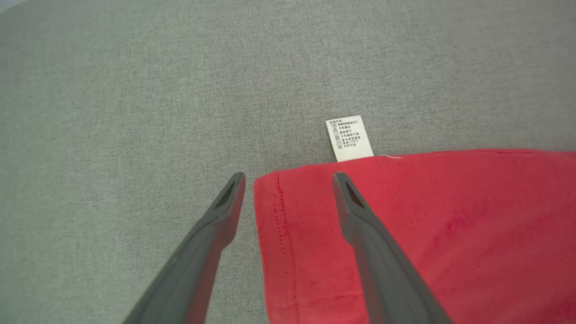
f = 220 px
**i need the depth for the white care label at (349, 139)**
Close to 13.9cm.

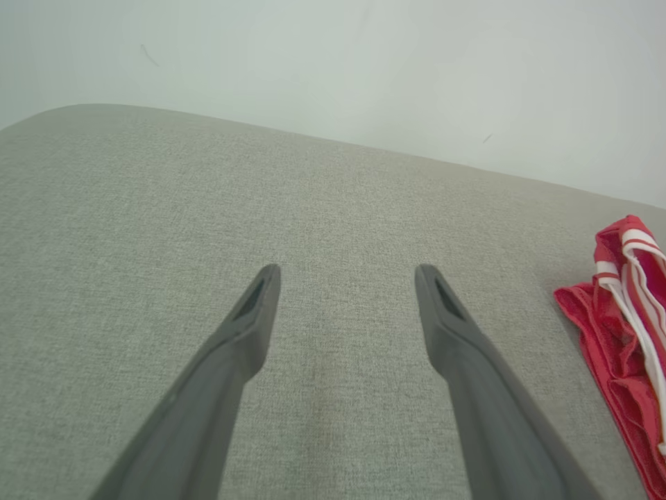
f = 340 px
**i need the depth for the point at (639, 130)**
Close to 59.7cm.

